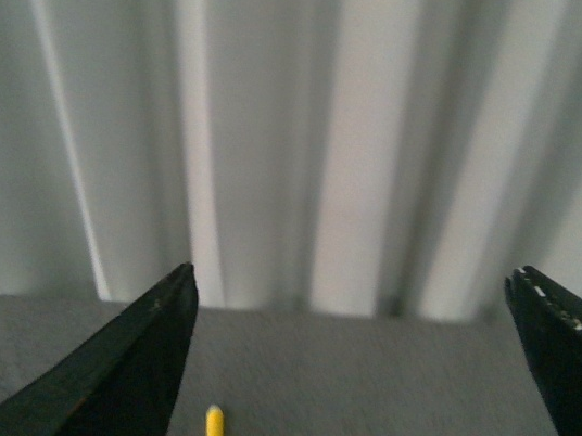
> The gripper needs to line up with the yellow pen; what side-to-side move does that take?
Left 11.2cm.
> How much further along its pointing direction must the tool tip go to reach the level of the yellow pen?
19.8cm.
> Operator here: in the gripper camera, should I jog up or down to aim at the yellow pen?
Down.
